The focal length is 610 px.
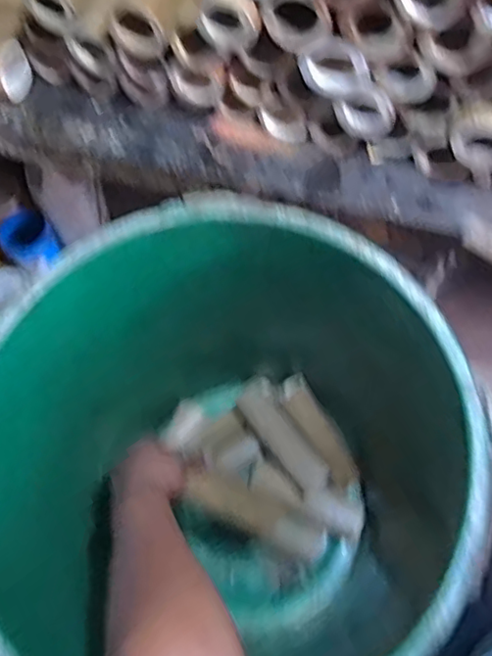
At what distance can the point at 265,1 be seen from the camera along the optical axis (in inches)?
18.26

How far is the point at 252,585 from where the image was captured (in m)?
0.963

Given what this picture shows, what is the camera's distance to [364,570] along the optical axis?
946 millimetres

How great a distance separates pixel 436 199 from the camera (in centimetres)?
60.4

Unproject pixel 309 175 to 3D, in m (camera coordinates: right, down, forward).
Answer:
(0.065, -0.156, 0.608)

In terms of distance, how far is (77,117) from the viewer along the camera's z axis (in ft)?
2.136

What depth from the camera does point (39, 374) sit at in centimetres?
65.7

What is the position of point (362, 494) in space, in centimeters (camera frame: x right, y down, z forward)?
(18.6, 26.4, 99.1)

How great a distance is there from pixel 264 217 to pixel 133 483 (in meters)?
0.279

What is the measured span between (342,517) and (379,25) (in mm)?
711

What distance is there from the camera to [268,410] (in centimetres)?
95.4

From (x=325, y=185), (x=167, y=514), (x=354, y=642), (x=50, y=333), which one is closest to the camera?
(x=167, y=514)

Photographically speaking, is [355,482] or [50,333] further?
[355,482]

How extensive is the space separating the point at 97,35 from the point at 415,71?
0.965 ft

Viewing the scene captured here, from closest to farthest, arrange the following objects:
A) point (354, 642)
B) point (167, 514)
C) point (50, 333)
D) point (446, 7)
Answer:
point (446, 7) → point (167, 514) → point (50, 333) → point (354, 642)

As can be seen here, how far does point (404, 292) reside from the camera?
56.0cm

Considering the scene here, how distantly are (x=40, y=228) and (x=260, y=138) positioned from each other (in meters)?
0.626

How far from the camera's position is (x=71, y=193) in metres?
1.064

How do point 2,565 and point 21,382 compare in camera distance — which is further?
point 21,382

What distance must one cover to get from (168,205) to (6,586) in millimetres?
380

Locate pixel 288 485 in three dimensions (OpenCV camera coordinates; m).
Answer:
(0.066, 0.238, 0.949)

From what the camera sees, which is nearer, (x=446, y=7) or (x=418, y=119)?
(x=446, y=7)

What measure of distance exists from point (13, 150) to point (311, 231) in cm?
36.1
